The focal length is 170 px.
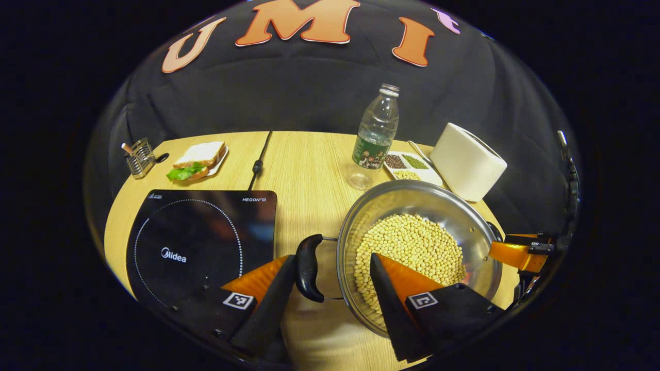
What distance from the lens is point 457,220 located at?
0.23m

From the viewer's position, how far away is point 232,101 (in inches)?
16.14

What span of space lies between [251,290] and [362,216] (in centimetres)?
16.5

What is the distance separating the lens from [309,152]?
42.6 centimetres

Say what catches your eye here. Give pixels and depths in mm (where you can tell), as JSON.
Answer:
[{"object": "steel pot", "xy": [417, 248], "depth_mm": 221}, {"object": "water bottle", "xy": [376, 135]}, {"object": "sandwich", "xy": [197, 161], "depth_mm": 271}, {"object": "induction cooktop", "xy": [198, 239], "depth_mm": 151}]

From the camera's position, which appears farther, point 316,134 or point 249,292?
point 316,134

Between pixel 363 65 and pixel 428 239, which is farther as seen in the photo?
pixel 363 65

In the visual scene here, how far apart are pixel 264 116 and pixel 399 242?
21.57 inches

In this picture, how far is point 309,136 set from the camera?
0.50 meters

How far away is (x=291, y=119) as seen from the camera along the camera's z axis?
0.49 meters

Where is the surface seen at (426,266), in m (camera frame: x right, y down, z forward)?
(0.152, 0.139, 0.195)

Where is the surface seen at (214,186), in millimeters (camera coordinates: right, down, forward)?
(-238, -2, 285)

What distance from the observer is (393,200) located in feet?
0.80

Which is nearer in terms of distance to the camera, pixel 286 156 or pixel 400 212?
pixel 400 212

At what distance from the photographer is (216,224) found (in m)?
0.17

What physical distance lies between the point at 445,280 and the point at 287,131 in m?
0.60

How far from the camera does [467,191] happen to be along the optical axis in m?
0.31

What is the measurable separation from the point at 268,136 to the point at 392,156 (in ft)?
1.23
